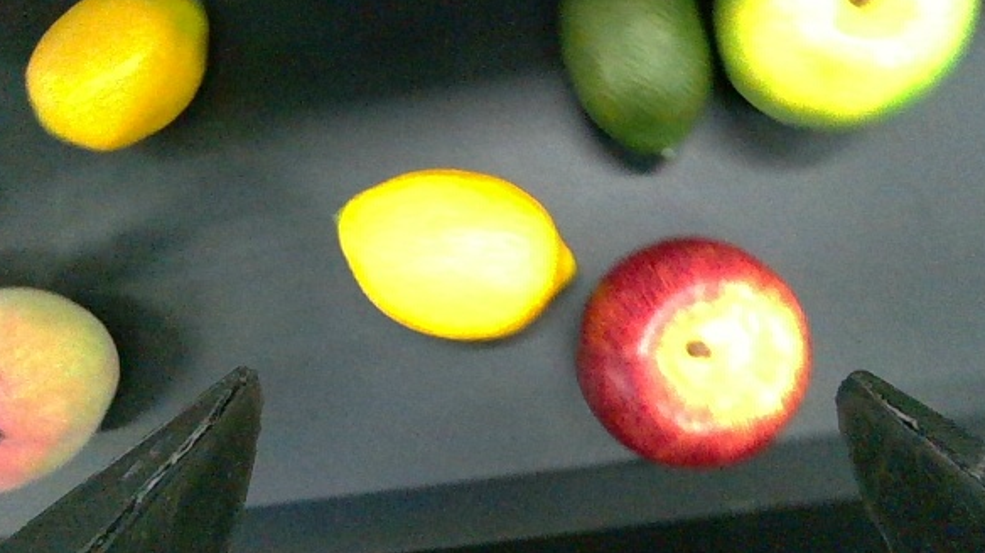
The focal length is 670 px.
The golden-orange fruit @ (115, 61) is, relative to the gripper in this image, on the left.
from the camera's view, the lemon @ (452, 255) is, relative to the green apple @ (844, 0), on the left.
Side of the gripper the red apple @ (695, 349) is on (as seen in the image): right
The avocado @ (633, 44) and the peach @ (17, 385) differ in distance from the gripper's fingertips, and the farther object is the peach.
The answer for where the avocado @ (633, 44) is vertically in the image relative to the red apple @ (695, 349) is up.
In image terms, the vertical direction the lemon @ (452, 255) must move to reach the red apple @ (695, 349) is down.
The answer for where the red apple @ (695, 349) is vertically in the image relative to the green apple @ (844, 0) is down.
